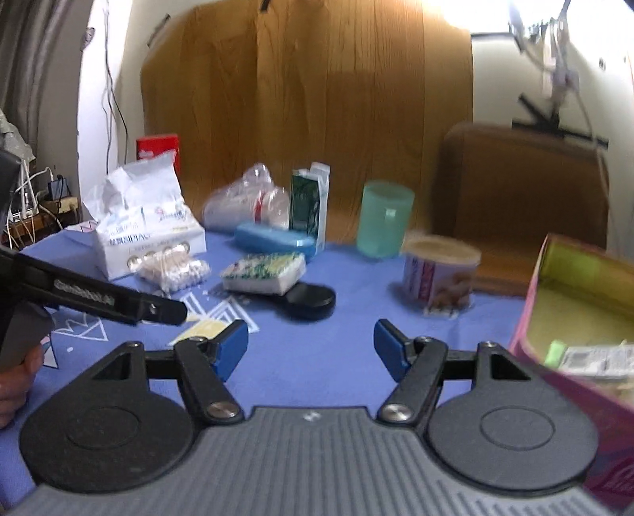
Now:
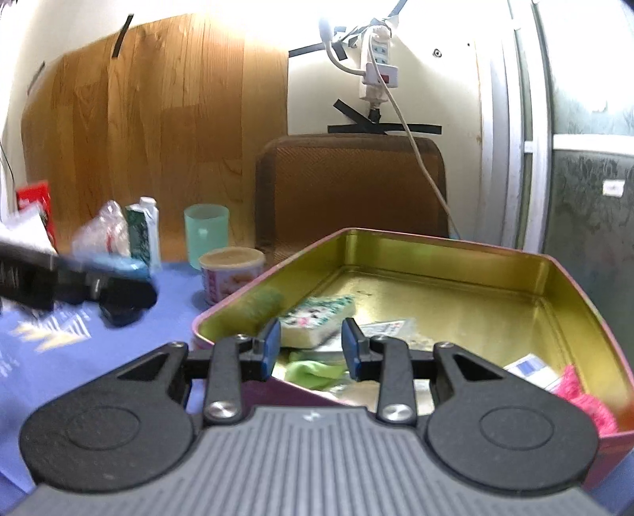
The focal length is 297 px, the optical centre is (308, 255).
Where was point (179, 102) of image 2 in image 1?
[350, 67]
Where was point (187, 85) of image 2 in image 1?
[359, 49]
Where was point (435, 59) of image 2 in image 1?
[601, 70]
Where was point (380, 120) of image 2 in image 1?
[559, 124]
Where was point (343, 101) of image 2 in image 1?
[527, 97]
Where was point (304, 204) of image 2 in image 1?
[489, 201]
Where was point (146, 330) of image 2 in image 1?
[346, 330]
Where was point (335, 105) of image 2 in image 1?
[519, 100]
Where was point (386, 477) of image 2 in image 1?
on the gripper
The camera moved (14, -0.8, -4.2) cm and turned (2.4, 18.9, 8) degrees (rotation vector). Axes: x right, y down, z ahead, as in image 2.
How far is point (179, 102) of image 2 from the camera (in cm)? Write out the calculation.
Same point in image 1: (350, 67)
Lens distortion: too large to triangulate
Depth by eye ~ 50.4 cm
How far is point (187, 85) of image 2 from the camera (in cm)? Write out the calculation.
Same point in image 1: (359, 49)
Lens distortion: too large to triangulate
Depth by eye ~ 49.3 cm
